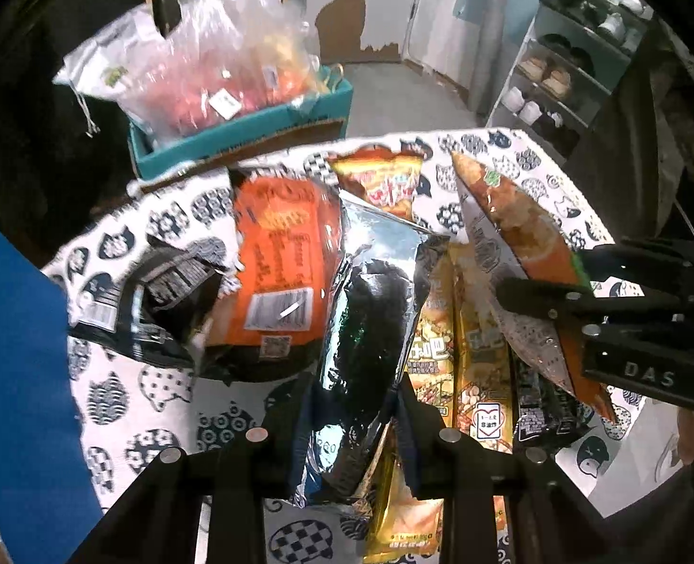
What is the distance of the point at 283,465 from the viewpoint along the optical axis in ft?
0.22

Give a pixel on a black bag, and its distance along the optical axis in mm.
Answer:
(152, 293), 144 mm

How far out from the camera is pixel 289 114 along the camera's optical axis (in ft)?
1.23

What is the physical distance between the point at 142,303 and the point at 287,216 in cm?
9.8

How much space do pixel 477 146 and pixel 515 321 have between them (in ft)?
0.90

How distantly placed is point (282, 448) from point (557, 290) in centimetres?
12.9

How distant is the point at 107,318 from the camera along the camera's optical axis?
0.415 ft

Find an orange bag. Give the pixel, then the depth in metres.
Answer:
[276,255], 0.155 metres

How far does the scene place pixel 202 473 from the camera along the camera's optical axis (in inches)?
2.40

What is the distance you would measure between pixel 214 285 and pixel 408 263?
0.454 ft

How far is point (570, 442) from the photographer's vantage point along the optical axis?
14.4 centimetres

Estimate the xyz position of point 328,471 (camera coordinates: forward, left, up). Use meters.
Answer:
(0.102, 0.008, -0.078)

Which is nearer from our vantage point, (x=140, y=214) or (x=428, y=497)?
(x=428, y=497)

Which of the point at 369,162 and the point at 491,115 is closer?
the point at 369,162

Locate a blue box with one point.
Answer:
(14,364)

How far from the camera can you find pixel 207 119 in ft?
1.01

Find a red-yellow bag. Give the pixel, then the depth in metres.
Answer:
[387,182], 0.196 metres

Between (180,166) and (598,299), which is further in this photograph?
(180,166)

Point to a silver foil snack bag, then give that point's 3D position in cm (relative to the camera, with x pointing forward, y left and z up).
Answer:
(376, 316), at (10.4, -1.1, -1.2)

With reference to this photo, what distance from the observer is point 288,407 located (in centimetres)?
9.0

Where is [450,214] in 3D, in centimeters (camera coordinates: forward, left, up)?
(27.5, -10.3, 6.9)

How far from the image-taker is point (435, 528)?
116 millimetres
